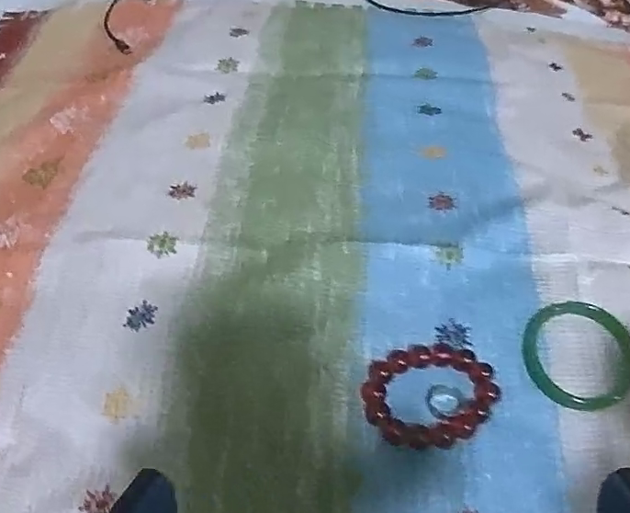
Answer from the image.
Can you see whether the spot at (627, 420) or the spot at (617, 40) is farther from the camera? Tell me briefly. The spot at (617, 40) is the more distant one.
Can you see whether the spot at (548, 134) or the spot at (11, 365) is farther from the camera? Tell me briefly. The spot at (548, 134) is the more distant one.
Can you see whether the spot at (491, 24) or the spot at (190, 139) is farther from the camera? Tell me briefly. The spot at (491, 24) is the more distant one.
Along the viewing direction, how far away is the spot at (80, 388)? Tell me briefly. Depth: 29.9 cm.
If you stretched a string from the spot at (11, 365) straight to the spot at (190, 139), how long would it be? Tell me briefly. Roughly 22.9 cm.
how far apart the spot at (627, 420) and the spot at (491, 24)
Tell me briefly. 49.6 cm
